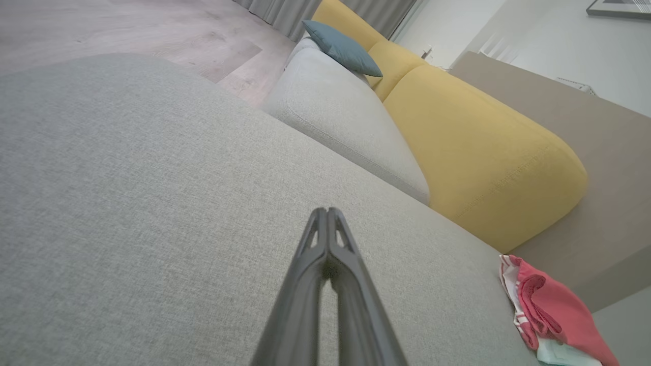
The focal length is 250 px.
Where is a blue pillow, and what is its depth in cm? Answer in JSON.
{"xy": [337, 44], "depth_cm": 154.5}
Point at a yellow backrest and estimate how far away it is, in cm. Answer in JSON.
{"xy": [505, 172], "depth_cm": 67.3}
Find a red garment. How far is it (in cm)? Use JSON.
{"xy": [557, 313], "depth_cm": 38.1}
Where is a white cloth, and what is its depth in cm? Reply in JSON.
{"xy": [550, 351], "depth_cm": 35.2}
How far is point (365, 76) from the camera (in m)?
1.881
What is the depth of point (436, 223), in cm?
48.0
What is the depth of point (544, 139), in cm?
64.8
